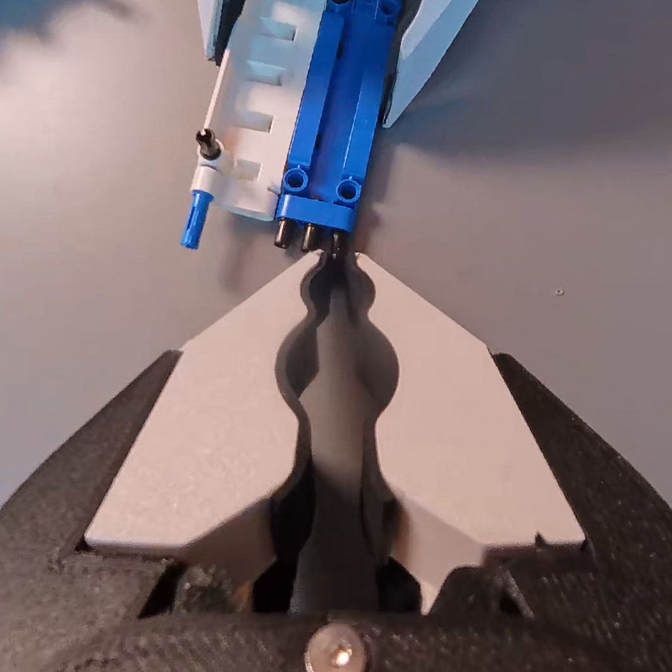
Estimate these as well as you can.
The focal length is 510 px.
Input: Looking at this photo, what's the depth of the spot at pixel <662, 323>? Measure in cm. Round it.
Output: The depth is 16 centimetres.
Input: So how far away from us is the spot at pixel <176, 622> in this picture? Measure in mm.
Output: 55 millimetres, roughly.
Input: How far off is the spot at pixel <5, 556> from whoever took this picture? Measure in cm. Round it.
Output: It's about 6 centimetres away.
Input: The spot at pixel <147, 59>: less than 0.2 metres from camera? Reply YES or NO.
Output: YES
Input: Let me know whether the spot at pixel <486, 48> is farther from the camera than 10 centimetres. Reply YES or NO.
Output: YES
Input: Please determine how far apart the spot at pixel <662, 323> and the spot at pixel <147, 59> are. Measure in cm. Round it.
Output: Estimated: 18 centimetres.
